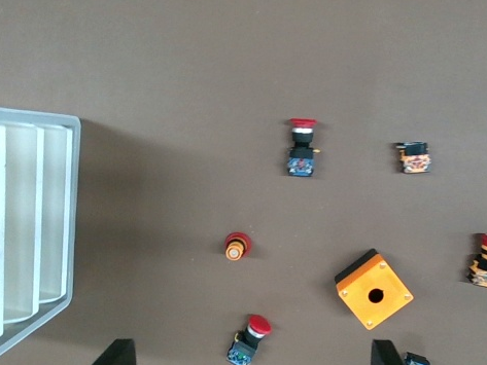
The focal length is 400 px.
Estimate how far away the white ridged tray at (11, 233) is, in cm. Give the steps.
Real size ≈ 28.3 cm
Edge pixels: (17, 110), (17, 342)
Size in the image = 342 - 110 = 232 px
Distance = focal length × real size / size in the image = 400 × 28.3 / 232 = 48.8 cm
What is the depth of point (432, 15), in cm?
53.3
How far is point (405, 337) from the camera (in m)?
0.623
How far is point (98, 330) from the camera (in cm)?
62.9
